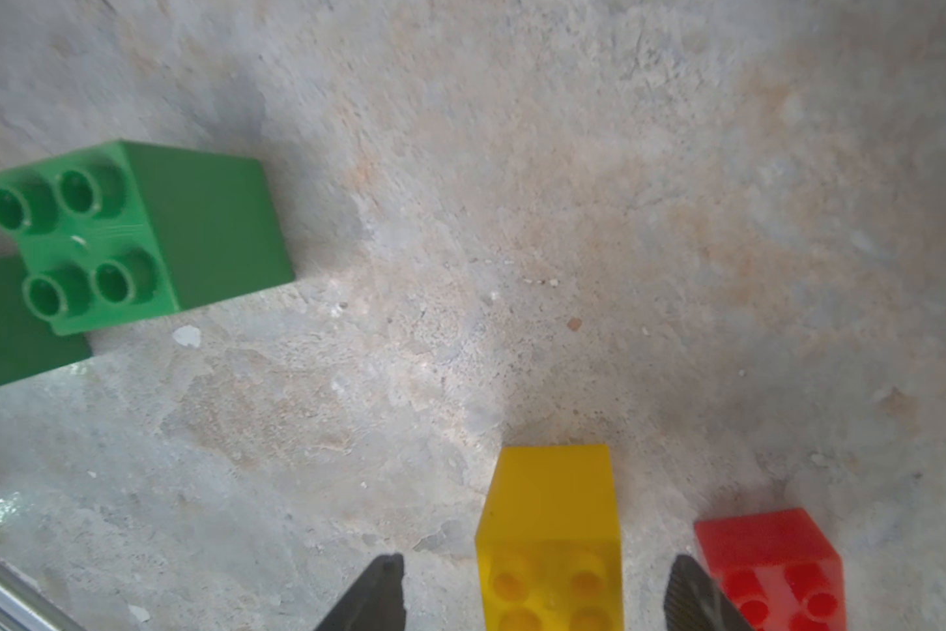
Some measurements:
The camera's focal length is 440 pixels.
To guide a person at the camera from the yellow brick seen at (x=550, y=553) to the red brick seen at (x=776, y=586), do I say go left or right?
Answer:
Right
To put a marker next to the red brick seen at (x=776, y=586) on the side farthest from the yellow brick seen at (x=550, y=553), should it go on the right or left of the red brick seen at (x=776, y=586) in the photo?
Answer:
Right
